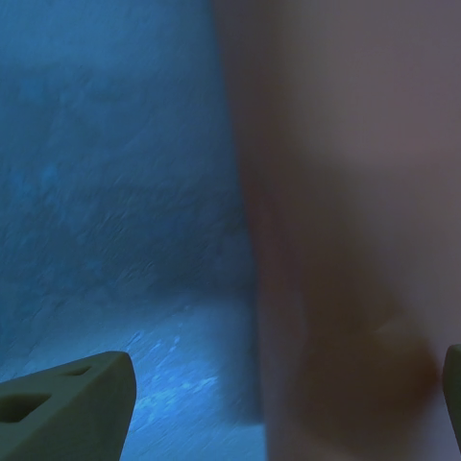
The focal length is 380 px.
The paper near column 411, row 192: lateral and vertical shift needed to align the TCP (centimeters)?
3.6 centimetres to the right, then 3.4 centimetres up
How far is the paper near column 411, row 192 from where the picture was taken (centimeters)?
roughly 10.6 centimetres
